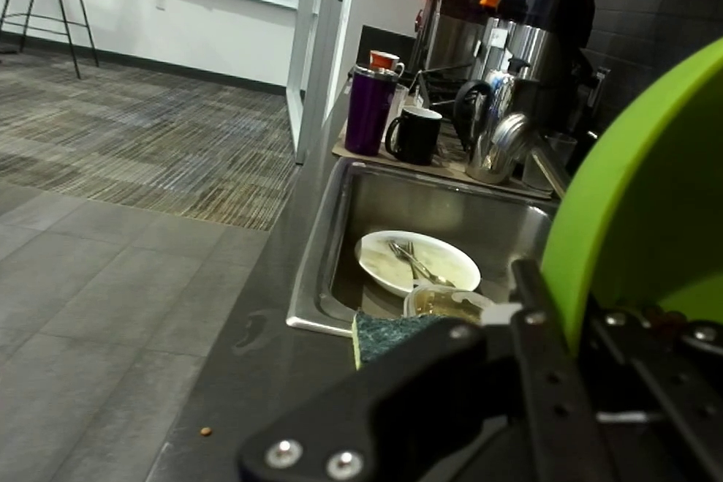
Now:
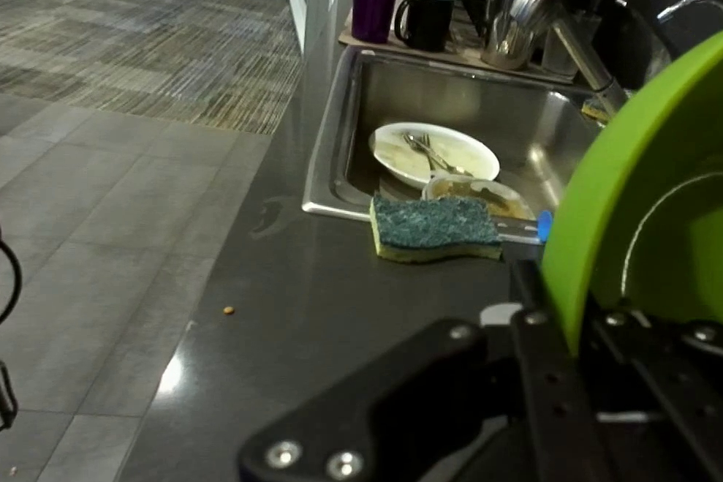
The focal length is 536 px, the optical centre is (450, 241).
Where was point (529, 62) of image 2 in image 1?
[510, 177]
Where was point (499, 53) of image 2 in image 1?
[482, 168]
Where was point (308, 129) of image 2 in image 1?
[298, 241]
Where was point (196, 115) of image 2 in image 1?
[186, 207]
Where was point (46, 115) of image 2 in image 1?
[36, 203]
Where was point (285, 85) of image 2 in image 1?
[276, 182]
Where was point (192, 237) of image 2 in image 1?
[168, 331]
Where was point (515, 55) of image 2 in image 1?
[497, 171]
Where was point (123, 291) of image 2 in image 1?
[90, 387]
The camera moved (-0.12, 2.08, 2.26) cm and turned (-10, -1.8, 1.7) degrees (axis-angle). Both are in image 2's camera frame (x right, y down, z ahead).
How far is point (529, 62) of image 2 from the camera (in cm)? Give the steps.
Match in image 1: (510, 177)
Lens distortion: small
Without the rotation = (510, 177) rotated by (10, 1.8, -1.7) degrees = (526, 76)
Disparity in y = 76 − 62 = 14 px
Pixels from centre = 76 − 241 = -165 px
Depth = (focal length × move down − pixels from centre × move ahead) / disparity = (536 × 2.08 − (-165) × 2.26) / 14 = (1114.88 − (-372.9)) / 14 = 1487.78 / 14 = 106.3 cm
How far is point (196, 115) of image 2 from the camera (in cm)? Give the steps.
Match in image 1: (186, 207)
Lens distortion: small
Without the rotation = (186, 207) rotated by (10, 1.8, -1.7) degrees = (198, 120)
Disparity in y = 120 − 115 = 5 px, too small to triangulate
Estimated depth ≈ 252.1 cm
